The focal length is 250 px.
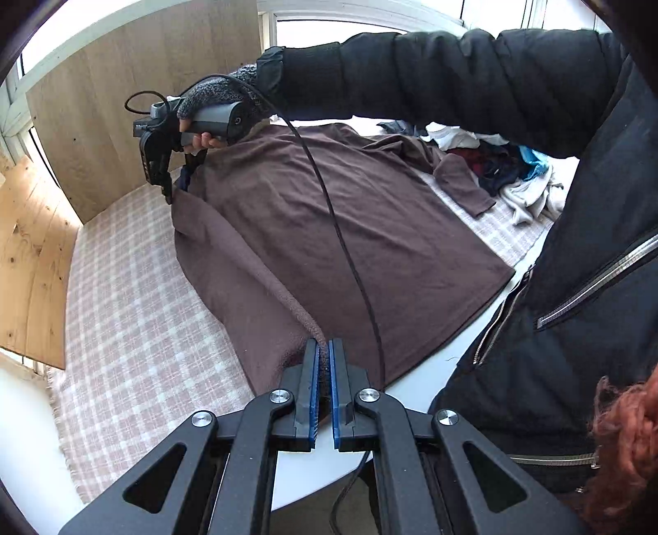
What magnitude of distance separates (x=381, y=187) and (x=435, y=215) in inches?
4.75

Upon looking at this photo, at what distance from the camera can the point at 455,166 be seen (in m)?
0.515

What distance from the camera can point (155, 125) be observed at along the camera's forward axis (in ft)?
0.788

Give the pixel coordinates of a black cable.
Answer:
(329, 201)

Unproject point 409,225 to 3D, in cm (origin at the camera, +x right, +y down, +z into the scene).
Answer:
(15.2, -9.4, 43.6)

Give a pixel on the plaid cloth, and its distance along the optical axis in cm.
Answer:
(131, 321), 32.3 cm

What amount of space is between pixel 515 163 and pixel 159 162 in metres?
0.823

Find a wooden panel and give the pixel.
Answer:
(135, 103)

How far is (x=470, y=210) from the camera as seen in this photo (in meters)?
0.478

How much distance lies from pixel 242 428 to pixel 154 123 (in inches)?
14.85

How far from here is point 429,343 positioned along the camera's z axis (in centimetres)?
32.7

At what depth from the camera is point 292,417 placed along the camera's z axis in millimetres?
72

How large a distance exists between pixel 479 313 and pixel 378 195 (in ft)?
0.943

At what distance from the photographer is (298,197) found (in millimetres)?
454

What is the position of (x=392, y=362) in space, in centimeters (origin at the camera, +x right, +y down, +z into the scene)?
(8.7, 11.2, 31.3)

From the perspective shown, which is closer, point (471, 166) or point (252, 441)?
point (252, 441)

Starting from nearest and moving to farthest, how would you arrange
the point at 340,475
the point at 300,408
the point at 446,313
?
the point at 300,408 → the point at 340,475 → the point at 446,313

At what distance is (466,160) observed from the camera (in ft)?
1.825

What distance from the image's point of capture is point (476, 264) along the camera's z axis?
0.401m

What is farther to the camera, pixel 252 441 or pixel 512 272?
pixel 512 272
